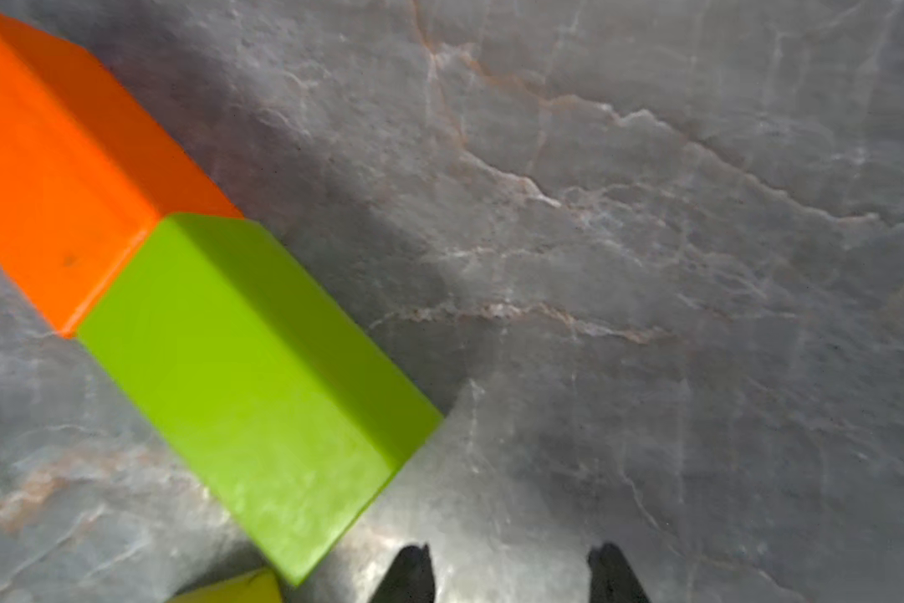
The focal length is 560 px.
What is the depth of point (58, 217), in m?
0.103
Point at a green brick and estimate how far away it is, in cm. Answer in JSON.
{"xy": [233, 351], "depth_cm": 9.8}
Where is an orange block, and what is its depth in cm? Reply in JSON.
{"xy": [27, 135], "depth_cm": 10.4}
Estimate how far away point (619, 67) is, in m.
0.121
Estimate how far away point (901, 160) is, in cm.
11.4
